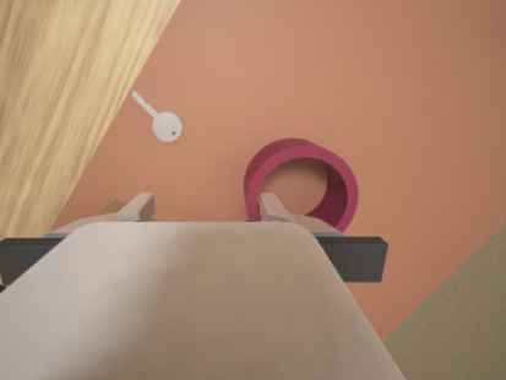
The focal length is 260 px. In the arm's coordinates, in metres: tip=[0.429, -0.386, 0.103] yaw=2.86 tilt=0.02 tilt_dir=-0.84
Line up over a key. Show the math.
Key: pixel (162, 121)
Going straight down, the gripper lands at: (219, 155)
Offset right in the image ≈ -0.053 m
Offset up in the image ≈ 0.032 m
Image right, in the arm's axes = (cos(yaw), sin(yaw)) = (cos(2.86), sin(2.86)) = (-0.961, 0.278)
Image up, in the arm's axes = (-sin(yaw), cos(yaw)) = (-0.278, -0.961)
Move = offset right × image right + offset up × image up = -0.053 × (-0.961, 0.278) + 0.032 × (-0.278, -0.961) = (0.042, -0.045) m
New position = tip + move = (0.429, -0.386) + (0.042, -0.045) = (0.471, -0.431) m
Length of the move = √(0.042² + (-0.045)²) = 0.062 m
Lined up already (within 0.02 m)? 0.062 ≥ 0.02, so no
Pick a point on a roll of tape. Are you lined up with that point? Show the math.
Roll of tape: pixel (336, 191)
Going straight down, the gripper lands at: (219, 155)
Offset right in the image ≈ 0.109 m
Offset up in the image ≈ -0.028 m
Image right, in the arm's axes = (cos(yaw), sin(yaw)) = (cos(2.86), sin(2.86)) = (-0.961, 0.278)
Image up, in the arm's axes = (-sin(yaw), cos(yaw)) = (-0.278, -0.961)
Move = offset right × image right + offset up × image up = 0.109 × (-0.961, 0.278) + (-0.028) × (-0.278, -0.961) = (-0.097, 0.057) m
New position = tip + move = (0.429, -0.386) + (-0.097, 0.057) = (0.332, -0.329) m
Length of the move = √((-0.097)² + 0.057²) = 0.113 m
Lined up (within 0.02 m)? 0.113 ≥ 0.02, so no
